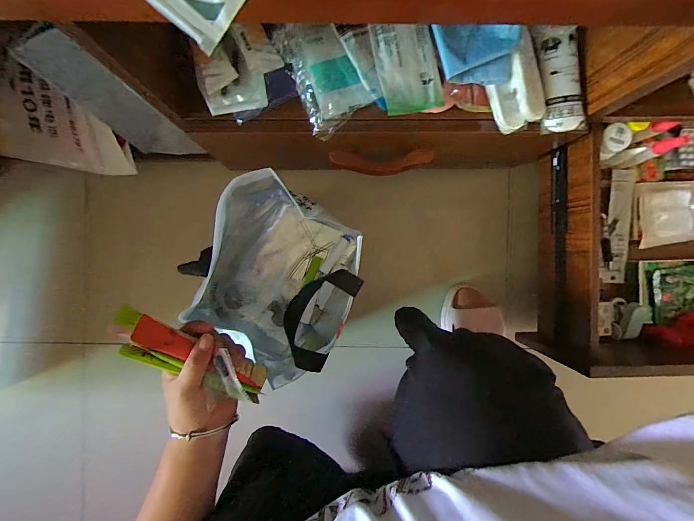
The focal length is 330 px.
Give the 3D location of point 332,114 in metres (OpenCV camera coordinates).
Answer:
(-0.016, -0.161, 0.370)

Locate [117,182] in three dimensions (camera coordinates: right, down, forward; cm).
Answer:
(-35.3, -12.1, 51.4)

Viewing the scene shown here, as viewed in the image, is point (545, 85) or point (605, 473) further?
point (545, 85)

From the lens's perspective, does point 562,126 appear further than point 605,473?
Yes

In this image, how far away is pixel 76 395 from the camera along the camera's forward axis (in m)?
0.749

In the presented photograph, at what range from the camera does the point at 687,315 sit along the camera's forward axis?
528mm

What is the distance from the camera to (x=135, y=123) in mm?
504

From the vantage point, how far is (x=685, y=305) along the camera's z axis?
0.529 metres

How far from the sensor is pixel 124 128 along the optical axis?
0.485 meters

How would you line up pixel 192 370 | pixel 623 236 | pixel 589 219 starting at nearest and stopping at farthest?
pixel 192 370 < pixel 589 219 < pixel 623 236

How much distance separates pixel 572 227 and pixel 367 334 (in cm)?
36.8

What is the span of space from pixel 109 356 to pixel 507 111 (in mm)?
865

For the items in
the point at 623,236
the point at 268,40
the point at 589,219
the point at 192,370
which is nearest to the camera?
the point at 192,370

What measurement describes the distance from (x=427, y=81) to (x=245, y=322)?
486 mm

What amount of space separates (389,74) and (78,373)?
2.765ft

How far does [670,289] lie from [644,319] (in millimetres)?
64

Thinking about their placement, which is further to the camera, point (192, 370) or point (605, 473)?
point (192, 370)

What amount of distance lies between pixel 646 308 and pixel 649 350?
7.4cm

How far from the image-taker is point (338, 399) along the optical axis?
0.614 m

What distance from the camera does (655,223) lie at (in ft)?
1.717

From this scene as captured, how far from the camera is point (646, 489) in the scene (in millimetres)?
206

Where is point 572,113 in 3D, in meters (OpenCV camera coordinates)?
(0.268, -0.175, 0.398)

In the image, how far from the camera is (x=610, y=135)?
45.6cm
